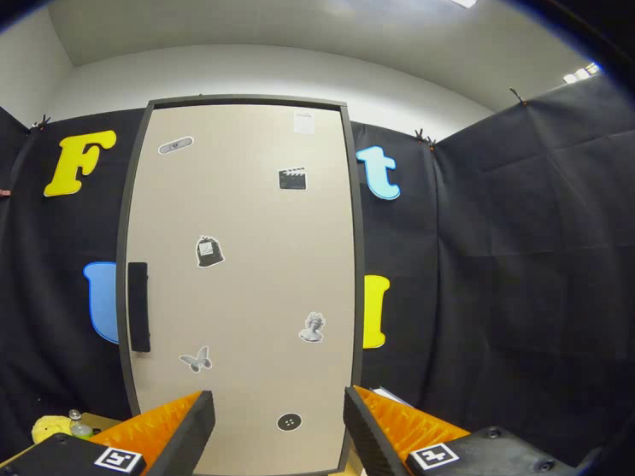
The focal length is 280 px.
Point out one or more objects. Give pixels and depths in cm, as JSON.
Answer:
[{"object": "black vertical handle", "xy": [138, 307], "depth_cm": 32.2}, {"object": "small bottle", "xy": [78, 423], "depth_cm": 30.6}, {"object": "shoe cabinet", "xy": [243, 289], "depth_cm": 38.3}]

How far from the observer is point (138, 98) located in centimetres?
87.8

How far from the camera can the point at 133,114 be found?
810 millimetres

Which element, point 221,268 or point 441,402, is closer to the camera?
point 221,268

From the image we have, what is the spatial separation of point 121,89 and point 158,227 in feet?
3.668

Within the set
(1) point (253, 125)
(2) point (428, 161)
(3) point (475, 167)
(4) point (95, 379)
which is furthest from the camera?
(2) point (428, 161)

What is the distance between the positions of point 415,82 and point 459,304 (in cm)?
141.5

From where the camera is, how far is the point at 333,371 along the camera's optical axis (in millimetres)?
395

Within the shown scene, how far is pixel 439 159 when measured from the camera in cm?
110.4

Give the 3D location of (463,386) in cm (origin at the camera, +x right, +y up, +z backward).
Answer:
(57.2, -59.5, -79.6)

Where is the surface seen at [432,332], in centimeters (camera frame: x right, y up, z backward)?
(47.0, -40.9, -99.7)

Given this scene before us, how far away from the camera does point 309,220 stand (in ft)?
1.408

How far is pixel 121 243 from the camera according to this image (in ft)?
1.129

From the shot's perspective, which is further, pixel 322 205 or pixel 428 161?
pixel 428 161

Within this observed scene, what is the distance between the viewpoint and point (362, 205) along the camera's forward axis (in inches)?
41.86

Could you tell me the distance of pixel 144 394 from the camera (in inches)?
11.96

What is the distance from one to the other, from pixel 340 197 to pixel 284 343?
10.85 inches

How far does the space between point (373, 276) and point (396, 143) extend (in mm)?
691
